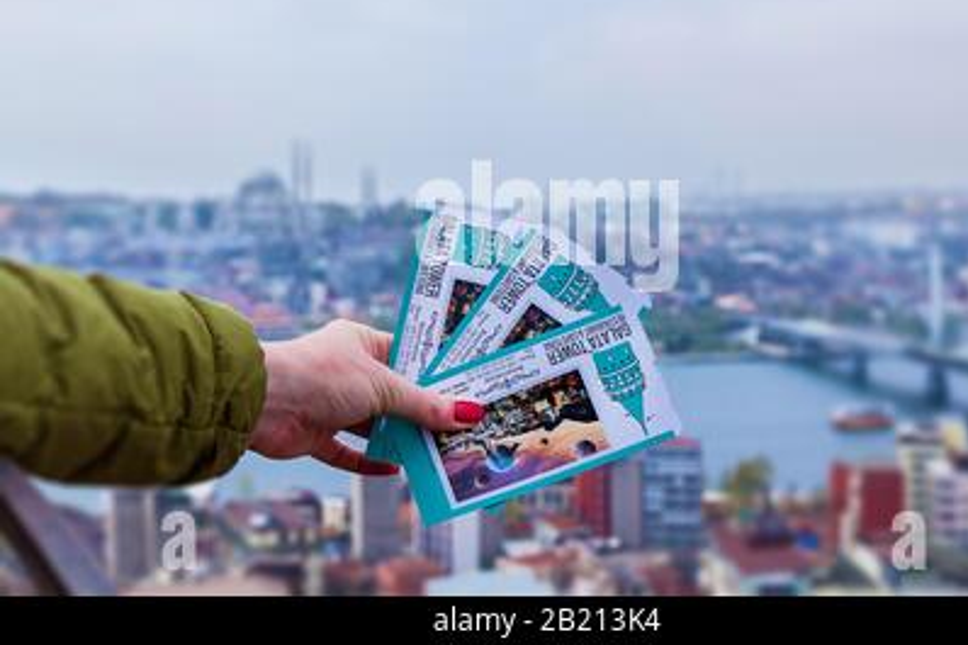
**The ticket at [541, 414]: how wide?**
8 cm

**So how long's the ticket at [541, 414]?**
15 cm

